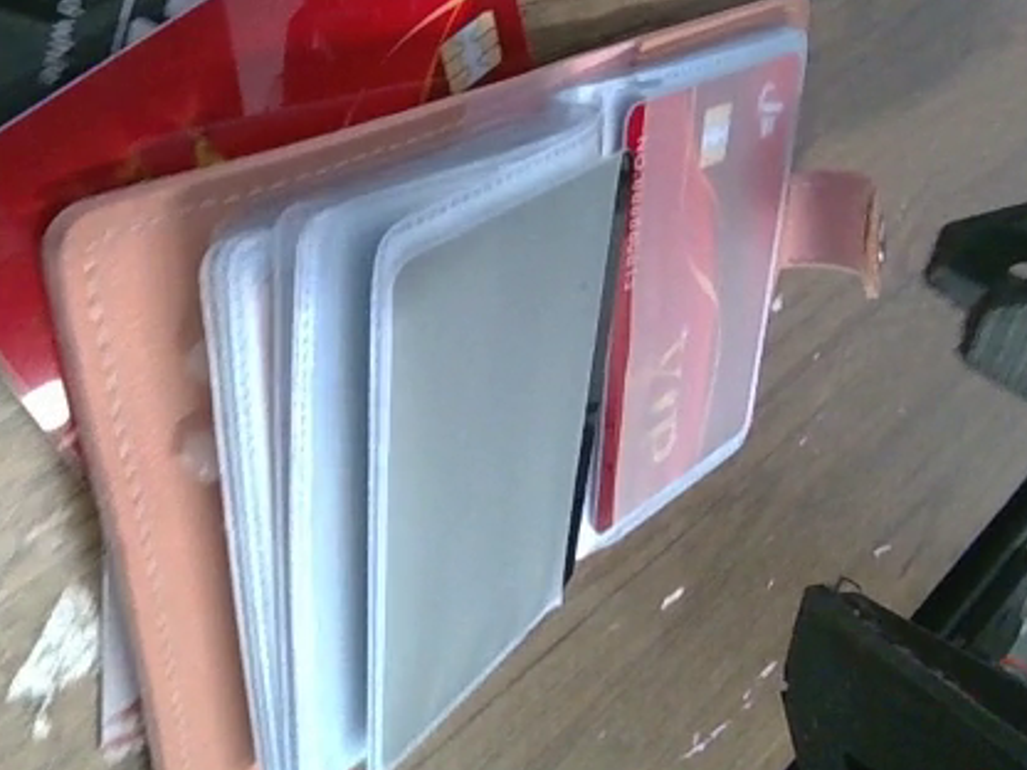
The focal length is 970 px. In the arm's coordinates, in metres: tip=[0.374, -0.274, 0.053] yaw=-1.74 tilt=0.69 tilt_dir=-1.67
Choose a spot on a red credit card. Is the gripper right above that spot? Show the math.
Red credit card: pixel (386, 11)
Spot straight below the gripper: (234, 529)
Gap right in the picture ≈ 0.034 m
Gap up in the picture ≈ 0.056 m
Picture right, in the arm's axes = (cos(yaw), sin(yaw)) = (cos(-1.74), sin(-1.74)) = (-0.168, -0.986)
Picture up, in the arm's axes = (-sin(yaw), cos(yaw)) = (0.986, -0.168)
Move = gap right × picture right + gap up × picture up = 0.034 × (-0.168, -0.986) + 0.056 × (0.986, -0.168) = (0.050, -0.043) m
Goal = tip + move = (0.374, -0.274) + (0.050, -0.043) = (0.424, -0.317) m
Length of the move = √(0.050² + (-0.043)²) = 0.066 m
Lined up (within 0.02 m)? 0.066 ≥ 0.02, so no
